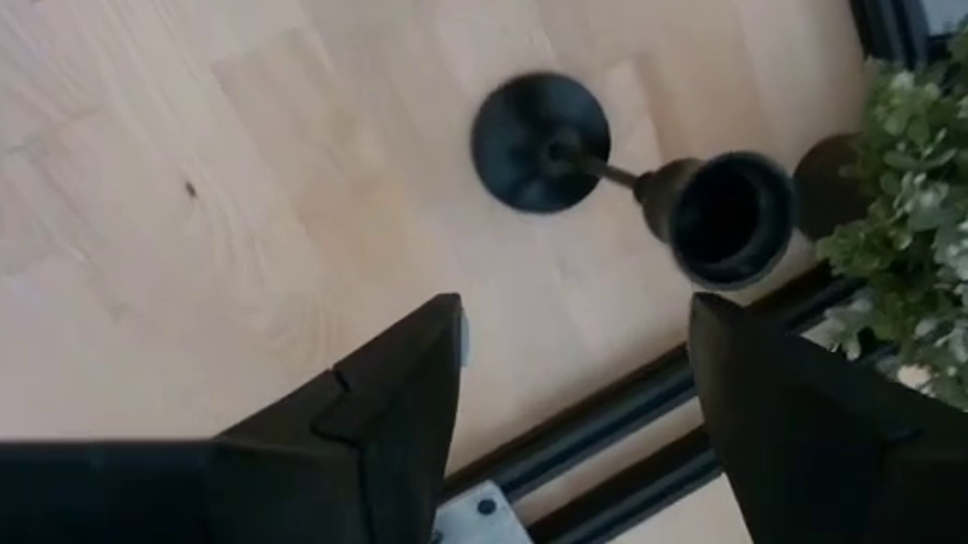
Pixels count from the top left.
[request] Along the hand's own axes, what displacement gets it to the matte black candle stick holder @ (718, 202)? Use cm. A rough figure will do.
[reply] right: 4 cm / up: 1 cm / forward: 4 cm
